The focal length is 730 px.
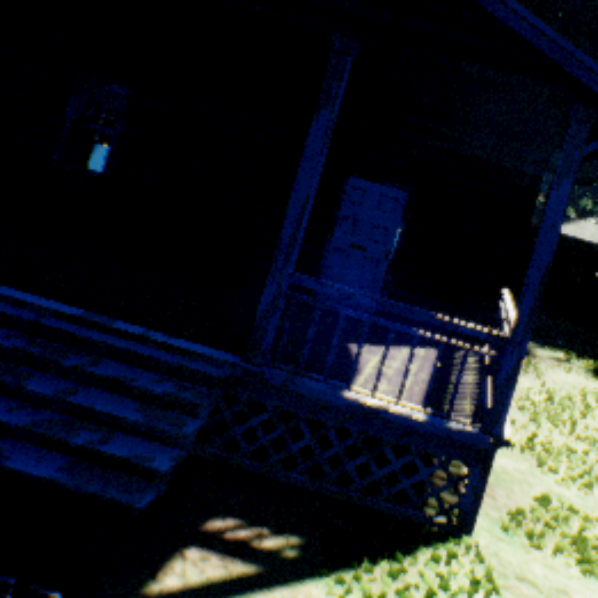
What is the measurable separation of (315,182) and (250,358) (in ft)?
6.20

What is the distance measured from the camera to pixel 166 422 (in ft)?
23.5

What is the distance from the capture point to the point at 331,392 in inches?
295

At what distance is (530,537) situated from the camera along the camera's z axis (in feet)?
25.2

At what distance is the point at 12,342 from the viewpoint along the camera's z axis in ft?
25.5

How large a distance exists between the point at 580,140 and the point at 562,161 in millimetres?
272

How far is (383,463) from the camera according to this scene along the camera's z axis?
8.94 m

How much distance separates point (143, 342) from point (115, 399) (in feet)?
2.25

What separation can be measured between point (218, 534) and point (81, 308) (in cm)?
325

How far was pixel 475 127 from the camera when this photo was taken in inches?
443

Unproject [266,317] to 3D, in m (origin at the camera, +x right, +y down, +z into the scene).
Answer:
(-0.25, 0.14, 7.68)

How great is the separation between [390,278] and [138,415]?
606 cm

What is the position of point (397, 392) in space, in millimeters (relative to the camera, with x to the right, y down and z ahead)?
(1157, 1016, 8296)

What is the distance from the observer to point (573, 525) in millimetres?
8308

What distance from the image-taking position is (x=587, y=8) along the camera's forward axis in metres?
37.9

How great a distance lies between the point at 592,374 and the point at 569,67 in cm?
1337

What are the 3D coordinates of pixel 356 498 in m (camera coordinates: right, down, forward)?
(0.65, 1.98, 7.73)

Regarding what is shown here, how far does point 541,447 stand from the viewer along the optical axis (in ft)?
35.8
